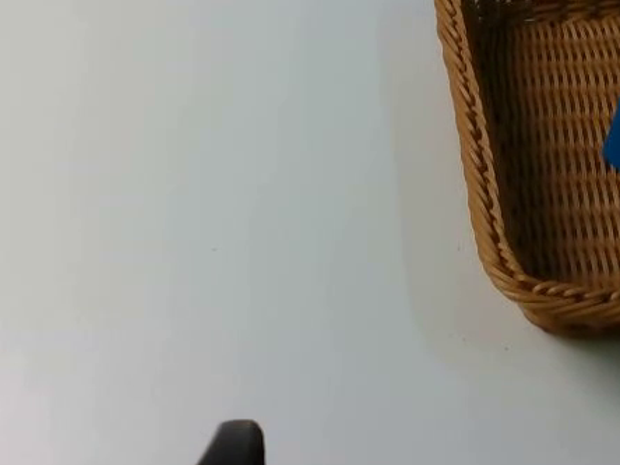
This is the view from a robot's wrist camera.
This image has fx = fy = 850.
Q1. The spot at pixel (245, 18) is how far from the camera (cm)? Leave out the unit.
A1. 63.9

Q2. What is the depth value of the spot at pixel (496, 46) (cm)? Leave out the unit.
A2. 58.8

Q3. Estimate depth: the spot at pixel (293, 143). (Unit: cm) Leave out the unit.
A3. 55.6

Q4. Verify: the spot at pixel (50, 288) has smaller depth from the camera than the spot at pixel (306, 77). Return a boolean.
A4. true

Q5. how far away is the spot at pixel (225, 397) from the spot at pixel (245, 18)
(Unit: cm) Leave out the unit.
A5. 31.3

